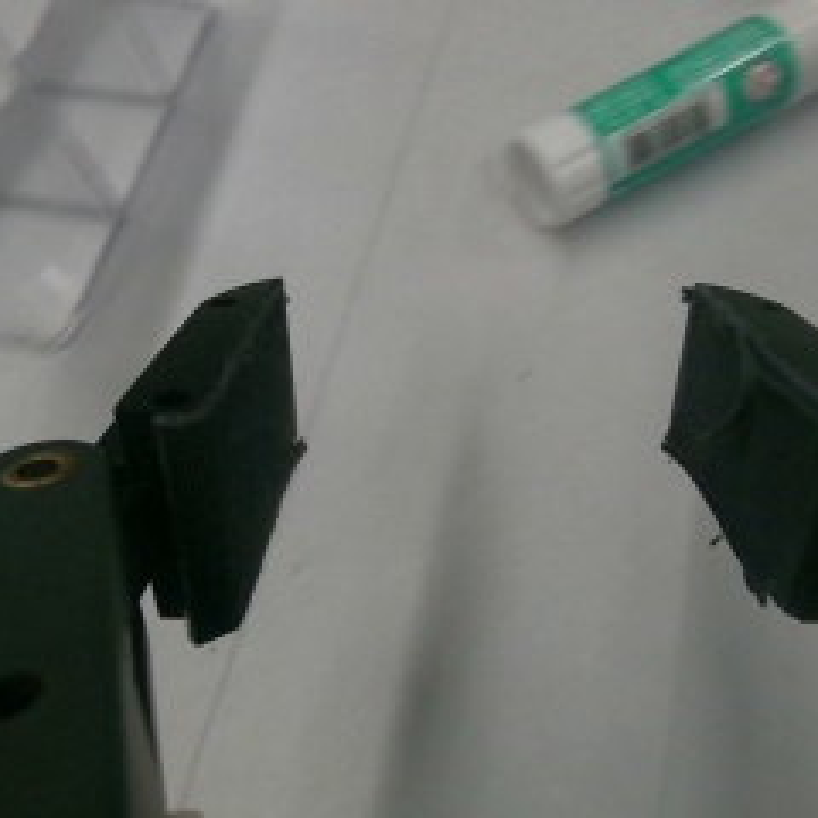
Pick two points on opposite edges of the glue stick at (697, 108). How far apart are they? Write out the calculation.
Real span ≈ 2.3 cm
Opposite edges: (672, 58), (715, 143)
Span in pixels = √((715 - 672)² + (143 - 58)²) = 95 px
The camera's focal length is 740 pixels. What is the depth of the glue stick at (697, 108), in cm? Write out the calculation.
Depth = focal length × real span / span in pixels = 740 × 2.3 / 95 = 17.9 cm
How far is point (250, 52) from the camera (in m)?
0.23
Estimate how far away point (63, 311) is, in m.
0.20
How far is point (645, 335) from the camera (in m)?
0.18
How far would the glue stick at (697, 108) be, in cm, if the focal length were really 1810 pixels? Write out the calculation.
Depth = focal length × real span / span in pixels = 1810 × 2.3 / 95 = 43.8 cm
